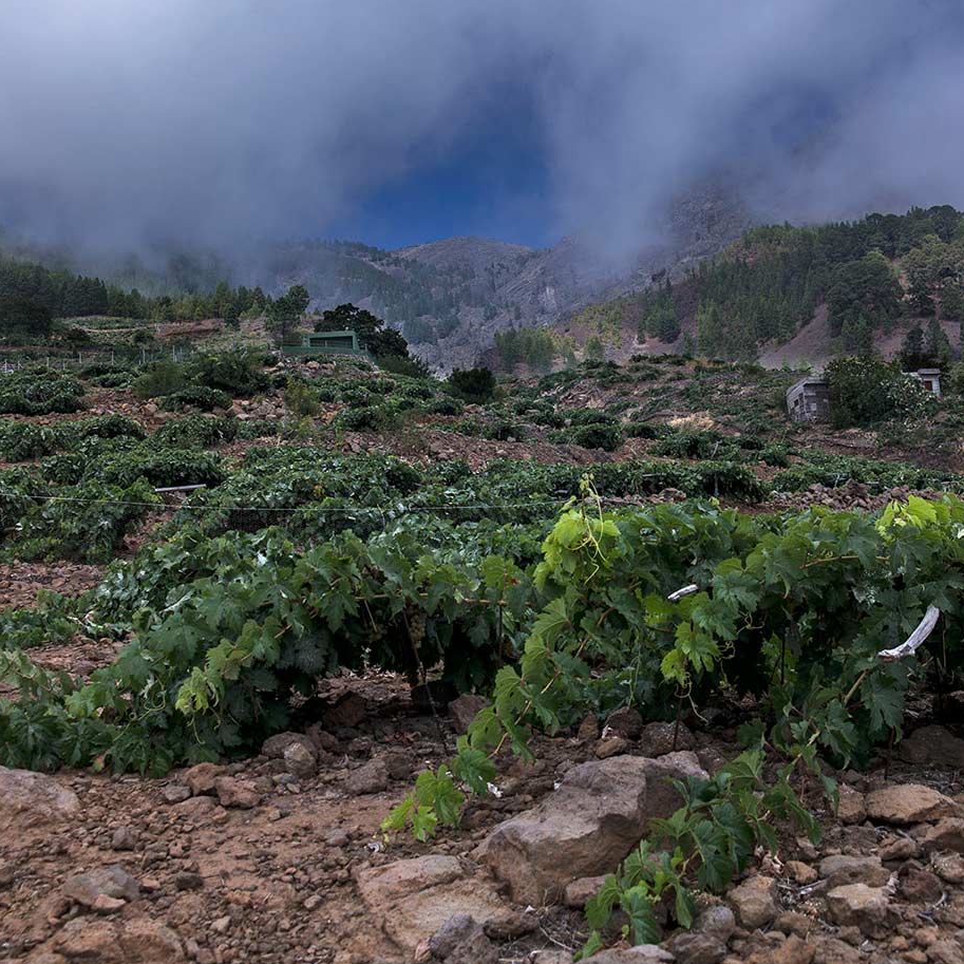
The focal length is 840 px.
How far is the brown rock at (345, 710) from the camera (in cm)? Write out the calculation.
Opposite edges: (323, 711), (369, 711)
Actual size ≈ 21.6 cm
Apparent size = 369 - 323 = 46 px
Distance = focal length * actual size / apparent size = 840 * 21.6 / 46 = 394.4 cm
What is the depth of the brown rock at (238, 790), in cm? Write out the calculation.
Opposite edges: (214, 789), (262, 796)
Actual size ≈ 17.6 cm
Apparent size = sqrt((262 - 214)^2 + (796 - 789)^2) = 49 px
Distance = focal length * actual size / apparent size = 840 * 17.6 / 49 = 301.7 cm
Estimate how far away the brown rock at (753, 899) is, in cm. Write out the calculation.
Opposite edges: (729, 905), (775, 881)
Actual size ≈ 12.4 cm
Apparent size = sqrt((775 - 729)^2 + (905 - 881)^2) = 52 px
Distance = focal length * actual size / apparent size = 840 * 12.4 / 52 = 200.3 cm
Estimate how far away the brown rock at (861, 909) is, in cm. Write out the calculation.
Opposite edges: (826, 909), (890, 909)
Actual size ≈ 15.2 cm
Apparent size = 890 - 826 = 64 px
Distance = focal length * actual size / apparent size = 840 * 15.2 / 64 = 199.5 cm
